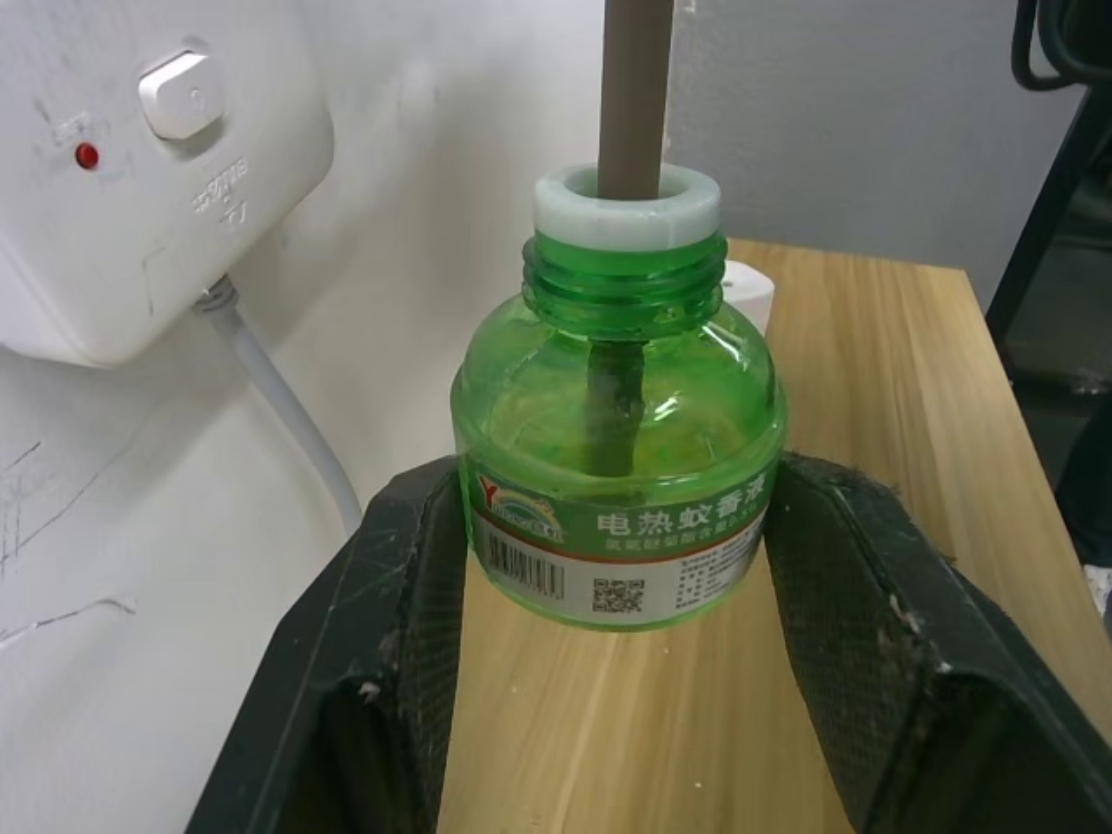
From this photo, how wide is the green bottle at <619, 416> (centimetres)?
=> 4.3
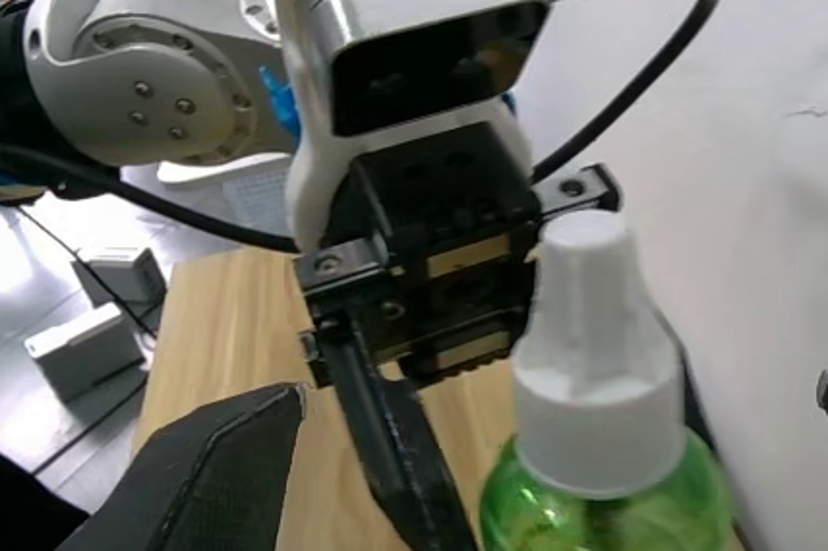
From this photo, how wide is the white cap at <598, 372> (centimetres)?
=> 2.5
